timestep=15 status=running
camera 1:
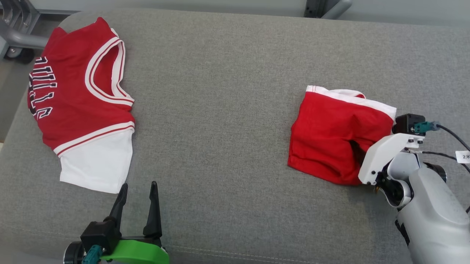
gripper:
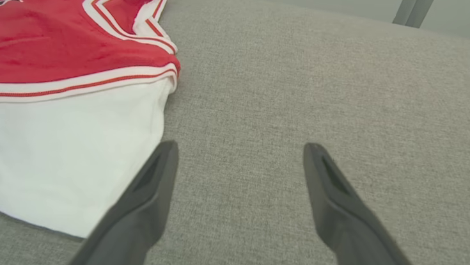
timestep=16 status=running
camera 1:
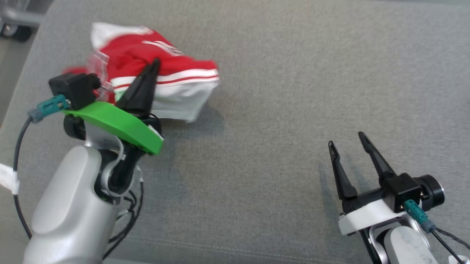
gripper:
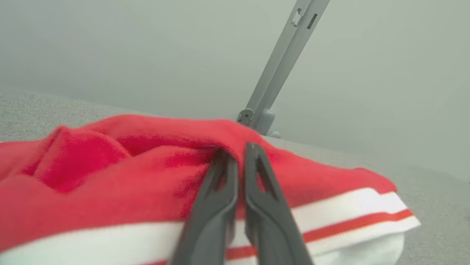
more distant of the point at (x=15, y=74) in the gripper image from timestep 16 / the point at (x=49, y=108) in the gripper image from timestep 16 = point at (x=15, y=74) in the gripper image from timestep 16
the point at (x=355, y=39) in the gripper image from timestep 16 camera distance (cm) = 73.2
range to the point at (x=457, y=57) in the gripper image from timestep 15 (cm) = 35.2
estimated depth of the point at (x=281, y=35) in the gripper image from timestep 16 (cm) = 68.8
